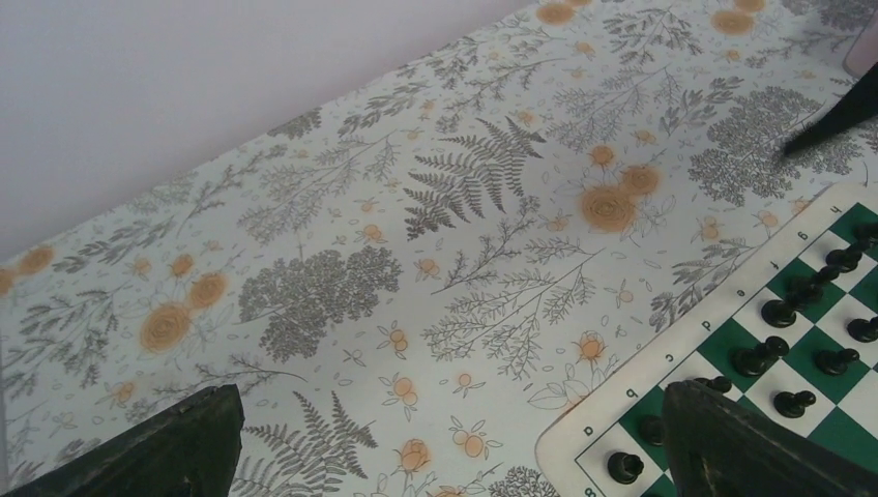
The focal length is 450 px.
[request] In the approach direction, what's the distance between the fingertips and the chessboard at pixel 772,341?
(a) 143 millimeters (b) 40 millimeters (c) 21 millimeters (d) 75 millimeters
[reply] (a)
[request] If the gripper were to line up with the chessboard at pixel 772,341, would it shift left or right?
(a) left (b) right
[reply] (b)
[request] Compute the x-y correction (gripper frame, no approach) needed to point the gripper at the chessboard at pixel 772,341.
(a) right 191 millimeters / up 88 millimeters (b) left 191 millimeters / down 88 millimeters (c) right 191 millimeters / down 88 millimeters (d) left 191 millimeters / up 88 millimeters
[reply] (c)
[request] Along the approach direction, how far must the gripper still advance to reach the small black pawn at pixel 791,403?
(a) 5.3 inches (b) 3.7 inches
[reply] (a)
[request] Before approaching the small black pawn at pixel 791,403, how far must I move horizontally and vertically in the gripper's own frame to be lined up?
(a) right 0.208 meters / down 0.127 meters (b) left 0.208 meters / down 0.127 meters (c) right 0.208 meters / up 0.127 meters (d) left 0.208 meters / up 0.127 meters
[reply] (a)
